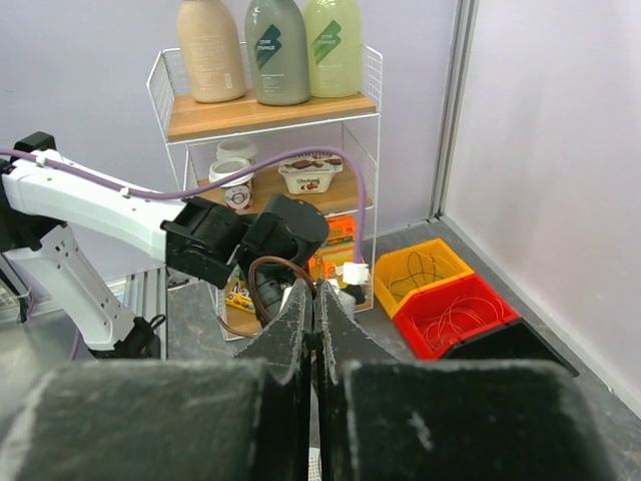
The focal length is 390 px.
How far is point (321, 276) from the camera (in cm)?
77.8
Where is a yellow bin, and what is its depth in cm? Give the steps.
Position in the image: (424, 266)
Edge pixels: (374, 294), (451, 251)
Size in the image = √((451 - 374)² + (294 - 251)²) = 88 px
Real size ≈ 18.4 cm
Depth = focal length · real size / size in the image = 390 · 18.4 / 88 = 81.5 cm
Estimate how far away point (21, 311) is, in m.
0.842
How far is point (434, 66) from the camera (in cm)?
84.1
